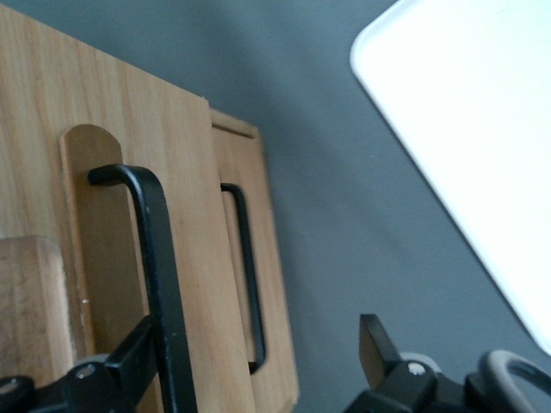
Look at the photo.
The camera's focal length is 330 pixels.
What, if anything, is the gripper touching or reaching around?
A black handle, it seems
Find the depth of the point at (x=85, y=112). In cm, please.
about 17.3cm
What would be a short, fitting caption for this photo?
Wooden doors with black handles
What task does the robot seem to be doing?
Opening or closing a cabinet
Distance of the point at (x=336, y=216) relative to the point at (x=316, y=241) (cm)?
about 3.9cm
I need to know: is the point at (x=336, y=216) nearer the camera than the point at (x=63, y=298) is? Answer yes or no.
no
